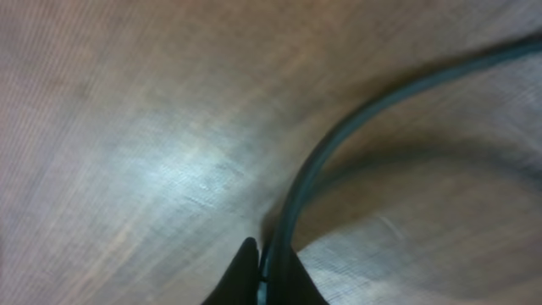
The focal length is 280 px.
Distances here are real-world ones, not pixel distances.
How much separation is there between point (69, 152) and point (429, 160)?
0.137 meters

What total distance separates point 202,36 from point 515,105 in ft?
0.292

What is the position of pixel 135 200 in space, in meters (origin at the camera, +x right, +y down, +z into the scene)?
(-0.055, 0.020, 0.114)

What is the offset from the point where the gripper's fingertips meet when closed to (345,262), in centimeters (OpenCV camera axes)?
(2.8, 0.5, 0.3)

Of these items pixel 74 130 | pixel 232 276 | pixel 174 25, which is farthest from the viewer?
pixel 74 130

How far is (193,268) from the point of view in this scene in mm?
118

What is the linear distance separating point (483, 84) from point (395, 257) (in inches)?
2.32

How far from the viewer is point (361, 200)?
0.089 m

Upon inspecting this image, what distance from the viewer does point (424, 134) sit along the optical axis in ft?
0.255

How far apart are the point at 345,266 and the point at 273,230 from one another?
2.9 cm

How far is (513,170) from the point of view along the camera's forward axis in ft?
0.245

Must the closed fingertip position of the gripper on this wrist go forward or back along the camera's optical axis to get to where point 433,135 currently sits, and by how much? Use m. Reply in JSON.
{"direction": "back", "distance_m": 0.017}

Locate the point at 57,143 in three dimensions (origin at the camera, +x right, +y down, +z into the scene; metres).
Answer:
(-0.090, -0.003, 0.116)

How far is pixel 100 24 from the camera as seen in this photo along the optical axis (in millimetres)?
94

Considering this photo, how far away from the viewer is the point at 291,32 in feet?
0.259

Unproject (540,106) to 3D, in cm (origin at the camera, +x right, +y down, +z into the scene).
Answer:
(6.9, -1.1, 6.9)

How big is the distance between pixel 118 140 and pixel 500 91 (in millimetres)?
124

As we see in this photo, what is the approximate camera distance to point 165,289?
0.416 feet

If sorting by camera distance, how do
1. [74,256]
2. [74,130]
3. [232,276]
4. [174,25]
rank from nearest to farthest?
[232,276] → [174,25] → [74,130] → [74,256]

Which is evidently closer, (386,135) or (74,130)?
(386,135)

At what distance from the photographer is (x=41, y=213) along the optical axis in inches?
5.25

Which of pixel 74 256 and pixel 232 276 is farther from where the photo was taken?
pixel 74 256

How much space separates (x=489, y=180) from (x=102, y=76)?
0.430 ft

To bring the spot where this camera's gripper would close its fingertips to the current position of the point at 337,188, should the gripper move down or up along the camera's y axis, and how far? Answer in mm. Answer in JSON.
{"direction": "up", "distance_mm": 23}

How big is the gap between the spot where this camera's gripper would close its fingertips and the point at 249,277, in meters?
0.029

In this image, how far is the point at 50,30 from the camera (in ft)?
0.329

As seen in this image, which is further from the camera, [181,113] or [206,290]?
[206,290]
